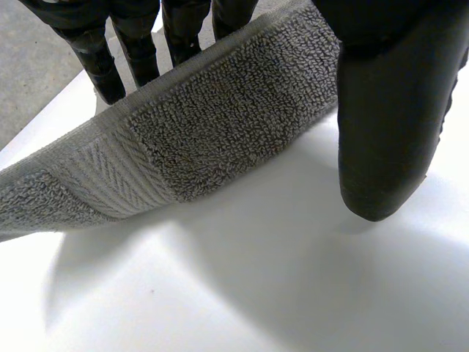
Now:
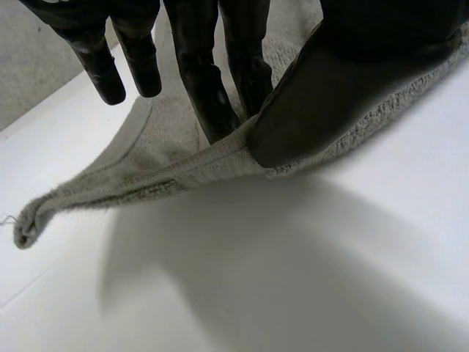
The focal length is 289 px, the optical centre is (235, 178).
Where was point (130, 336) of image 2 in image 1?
out of view
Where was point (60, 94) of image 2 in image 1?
[11, 147]
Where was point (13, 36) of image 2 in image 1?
out of view
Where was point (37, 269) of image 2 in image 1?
out of view
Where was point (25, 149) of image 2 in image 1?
out of view
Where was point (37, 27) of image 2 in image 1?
out of view
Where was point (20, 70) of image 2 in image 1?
out of view
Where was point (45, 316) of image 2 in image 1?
out of view
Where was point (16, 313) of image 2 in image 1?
out of view
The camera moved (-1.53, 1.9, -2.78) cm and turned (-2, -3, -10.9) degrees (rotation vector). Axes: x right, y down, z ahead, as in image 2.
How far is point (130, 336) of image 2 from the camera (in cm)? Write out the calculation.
Match in image 1: out of view, so can't triangulate
Depth ≈ 15.3 cm
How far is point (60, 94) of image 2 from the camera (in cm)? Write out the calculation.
Match in image 1: (11, 147)
Lens distortion: small
Without the rotation = (11, 147) rotated by (2, 3, 10.9) degrees = (43, 99)
Shift in x = 43 − 60 = -17 px
Pixels from centre = 43 − 235 = -192 px
Depth = (focal length × move right − pixels from centre × move ahead) ÷ shift = (289 × (-1.53) − (-192) × (-2.78)) ÷ (-17) = (-442.17 − 533.76) ÷ (-17) = -975.93 ÷ (-17) = 57.4 cm
